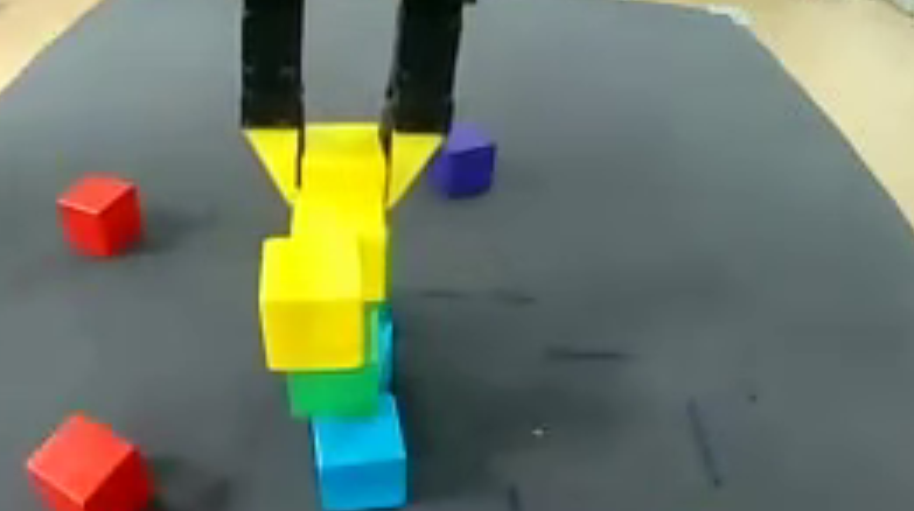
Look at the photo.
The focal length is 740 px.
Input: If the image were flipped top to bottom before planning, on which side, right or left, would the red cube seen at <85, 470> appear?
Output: Left
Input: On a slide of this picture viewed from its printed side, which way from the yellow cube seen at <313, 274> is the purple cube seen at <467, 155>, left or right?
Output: Right
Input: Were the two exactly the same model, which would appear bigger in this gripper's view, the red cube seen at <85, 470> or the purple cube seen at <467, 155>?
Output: The red cube
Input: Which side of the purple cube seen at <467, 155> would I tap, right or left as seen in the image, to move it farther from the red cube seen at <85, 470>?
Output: Left
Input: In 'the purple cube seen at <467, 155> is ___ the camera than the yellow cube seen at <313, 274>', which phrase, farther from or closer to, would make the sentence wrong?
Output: Closer to
